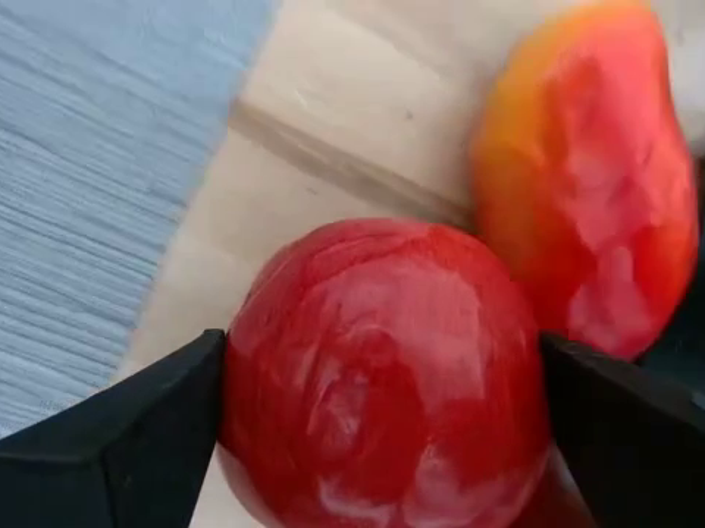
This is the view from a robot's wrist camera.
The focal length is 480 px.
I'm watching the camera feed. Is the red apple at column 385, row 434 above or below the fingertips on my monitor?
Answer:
below
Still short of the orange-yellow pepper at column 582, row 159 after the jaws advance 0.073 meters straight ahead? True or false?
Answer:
false
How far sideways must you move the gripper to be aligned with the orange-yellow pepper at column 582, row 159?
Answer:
right by 5.4 centimeters
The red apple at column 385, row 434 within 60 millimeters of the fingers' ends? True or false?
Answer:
true
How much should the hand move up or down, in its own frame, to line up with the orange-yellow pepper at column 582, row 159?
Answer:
up by 3.8 centimeters
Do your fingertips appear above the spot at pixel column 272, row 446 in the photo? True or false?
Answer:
true
